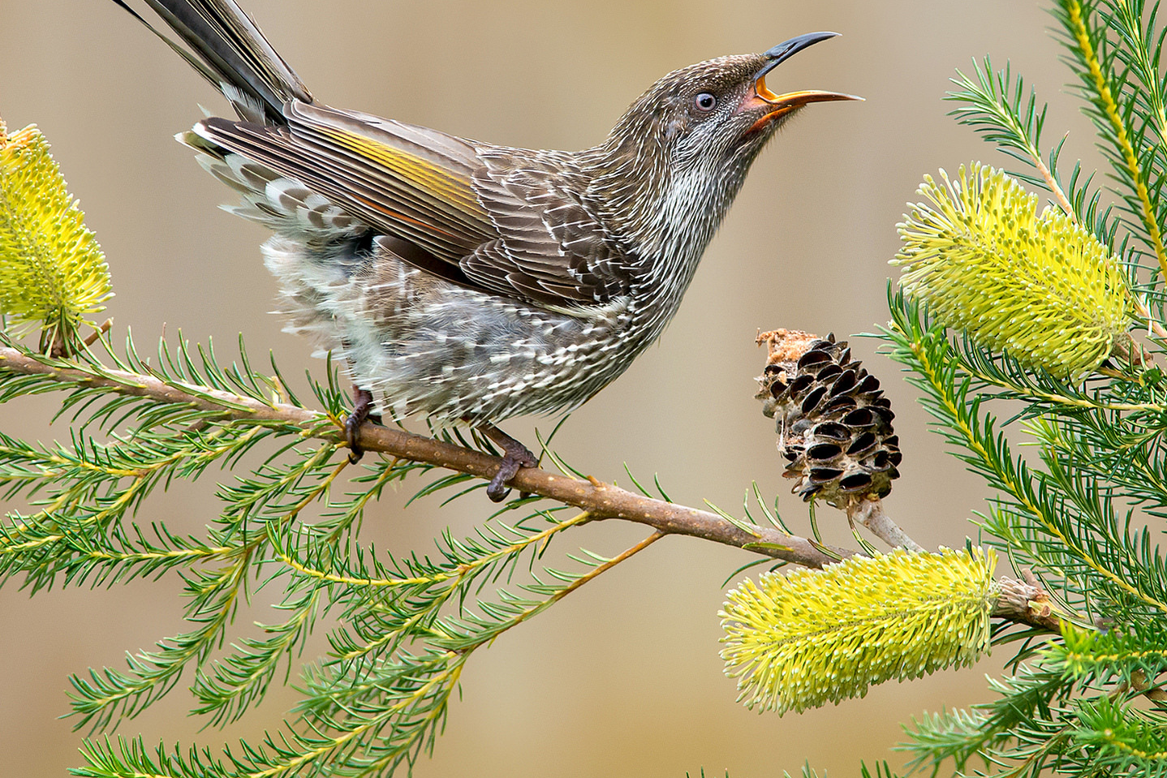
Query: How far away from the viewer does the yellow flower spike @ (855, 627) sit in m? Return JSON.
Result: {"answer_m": 0.377}
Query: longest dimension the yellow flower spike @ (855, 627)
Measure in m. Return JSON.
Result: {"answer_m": 0.073}
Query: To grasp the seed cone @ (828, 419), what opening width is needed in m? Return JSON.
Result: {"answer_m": 0.038}
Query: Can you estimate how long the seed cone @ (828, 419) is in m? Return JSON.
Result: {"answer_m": 0.061}
